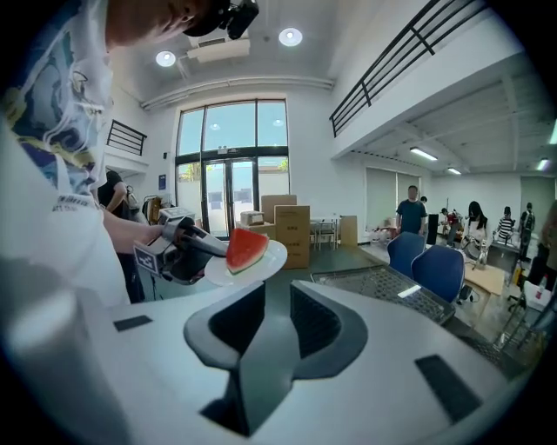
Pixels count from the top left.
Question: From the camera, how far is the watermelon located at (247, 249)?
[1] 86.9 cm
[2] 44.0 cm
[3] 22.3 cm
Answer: [3]

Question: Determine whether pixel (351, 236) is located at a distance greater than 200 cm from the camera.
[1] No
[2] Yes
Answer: [2]

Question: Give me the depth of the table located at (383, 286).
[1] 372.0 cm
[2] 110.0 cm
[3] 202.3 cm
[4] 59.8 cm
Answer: [4]

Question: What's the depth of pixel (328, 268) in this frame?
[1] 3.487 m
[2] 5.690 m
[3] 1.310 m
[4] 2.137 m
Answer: [4]

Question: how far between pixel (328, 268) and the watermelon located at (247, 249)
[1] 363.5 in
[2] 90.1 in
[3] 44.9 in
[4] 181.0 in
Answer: [2]

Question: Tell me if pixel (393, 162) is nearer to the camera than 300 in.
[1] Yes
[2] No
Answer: [1]

